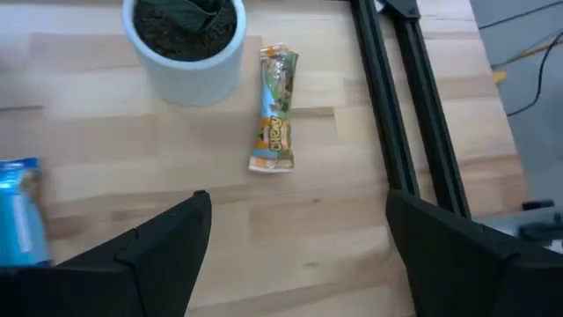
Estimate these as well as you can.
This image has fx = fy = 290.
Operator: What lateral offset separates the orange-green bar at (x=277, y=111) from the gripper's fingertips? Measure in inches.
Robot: 0.5 in left
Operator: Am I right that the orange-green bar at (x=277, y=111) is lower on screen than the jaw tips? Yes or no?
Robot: no
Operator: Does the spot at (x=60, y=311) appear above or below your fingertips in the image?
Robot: below
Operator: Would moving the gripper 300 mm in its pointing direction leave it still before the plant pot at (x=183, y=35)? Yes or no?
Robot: no
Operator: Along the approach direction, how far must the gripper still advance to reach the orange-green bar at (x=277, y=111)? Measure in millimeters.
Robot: 180 mm
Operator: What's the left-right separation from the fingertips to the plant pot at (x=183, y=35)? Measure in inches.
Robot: 3.4 in left
